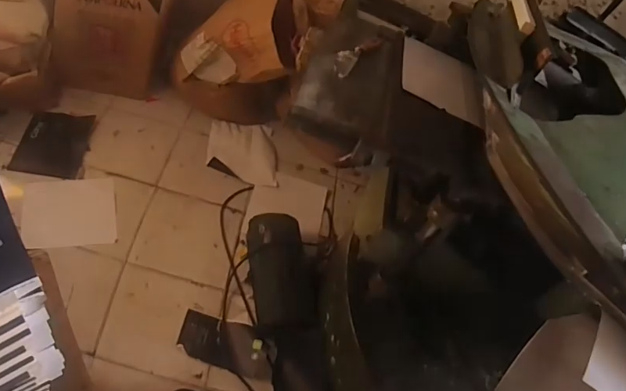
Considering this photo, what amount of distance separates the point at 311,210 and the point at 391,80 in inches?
29.33

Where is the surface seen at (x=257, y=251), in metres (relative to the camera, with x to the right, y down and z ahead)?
(-0.150, 0.148, 1.291)

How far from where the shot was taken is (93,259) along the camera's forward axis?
3.839 feet

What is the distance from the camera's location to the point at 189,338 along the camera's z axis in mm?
1140

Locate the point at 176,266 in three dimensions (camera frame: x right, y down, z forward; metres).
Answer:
(-0.365, 0.180, 1.247)

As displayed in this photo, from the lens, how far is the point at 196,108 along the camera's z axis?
5.168 feet

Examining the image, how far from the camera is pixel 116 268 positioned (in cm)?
117.9

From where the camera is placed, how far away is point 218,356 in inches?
44.62

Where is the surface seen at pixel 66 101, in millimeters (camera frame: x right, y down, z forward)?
(-774, -315, 1365)

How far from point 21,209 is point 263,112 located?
2.798 feet

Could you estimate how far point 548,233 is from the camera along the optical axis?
566mm

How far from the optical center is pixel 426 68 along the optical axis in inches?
35.63

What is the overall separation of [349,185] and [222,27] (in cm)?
67.4

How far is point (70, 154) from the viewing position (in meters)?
1.330

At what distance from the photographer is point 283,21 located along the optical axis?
1.321 meters

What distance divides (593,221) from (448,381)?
2.045 feet

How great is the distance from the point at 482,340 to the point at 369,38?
2.396 feet
